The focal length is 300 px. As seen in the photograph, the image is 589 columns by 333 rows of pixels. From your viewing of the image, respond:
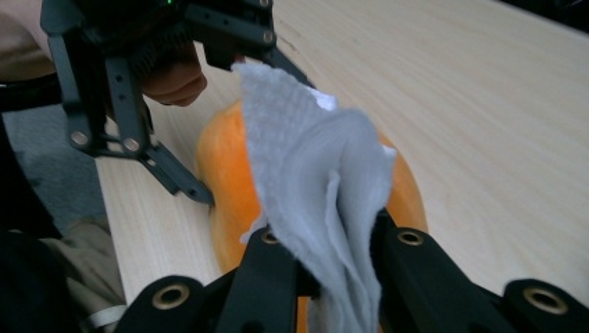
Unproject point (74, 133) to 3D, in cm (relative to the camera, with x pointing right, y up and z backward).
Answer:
(-10.3, 1.5, -14.1)

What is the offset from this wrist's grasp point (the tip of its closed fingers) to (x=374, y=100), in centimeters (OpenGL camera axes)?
(7.9, 7.9, -21.8)

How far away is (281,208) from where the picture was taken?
7.6 cm

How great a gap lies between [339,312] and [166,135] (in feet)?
0.94

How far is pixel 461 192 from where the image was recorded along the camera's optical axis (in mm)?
250

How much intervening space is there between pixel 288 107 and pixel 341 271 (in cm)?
4.4

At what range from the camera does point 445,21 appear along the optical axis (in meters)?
0.44

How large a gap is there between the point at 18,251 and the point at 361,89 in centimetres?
38.7

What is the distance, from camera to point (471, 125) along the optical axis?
29.9cm

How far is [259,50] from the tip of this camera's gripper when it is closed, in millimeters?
93

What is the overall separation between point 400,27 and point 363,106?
189 mm

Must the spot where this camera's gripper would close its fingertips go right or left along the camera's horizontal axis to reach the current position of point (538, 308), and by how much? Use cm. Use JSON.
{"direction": "right", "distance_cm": 3.3}

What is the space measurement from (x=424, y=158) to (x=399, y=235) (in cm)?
22.3

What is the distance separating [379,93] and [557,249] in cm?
20.8

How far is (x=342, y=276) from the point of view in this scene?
0.223 ft

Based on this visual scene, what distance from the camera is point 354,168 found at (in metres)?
0.08

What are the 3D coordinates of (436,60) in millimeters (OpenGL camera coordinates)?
(178, 132, -374)

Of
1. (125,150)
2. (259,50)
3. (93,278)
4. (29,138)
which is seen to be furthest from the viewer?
(29,138)

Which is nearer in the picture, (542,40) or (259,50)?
(259,50)

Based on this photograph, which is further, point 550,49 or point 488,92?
point 550,49

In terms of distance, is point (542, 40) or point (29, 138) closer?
point (542, 40)

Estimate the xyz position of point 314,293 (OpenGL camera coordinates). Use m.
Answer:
(0.005, -0.030, -0.071)

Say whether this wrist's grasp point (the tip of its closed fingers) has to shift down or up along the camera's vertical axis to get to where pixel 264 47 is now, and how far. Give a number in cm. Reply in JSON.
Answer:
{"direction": "up", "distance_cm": 7.2}

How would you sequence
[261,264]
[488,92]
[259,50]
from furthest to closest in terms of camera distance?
[488,92] > [259,50] > [261,264]

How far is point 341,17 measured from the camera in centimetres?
45.7

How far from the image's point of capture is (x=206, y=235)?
234 millimetres

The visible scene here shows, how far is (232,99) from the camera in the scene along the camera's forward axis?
0.34 meters
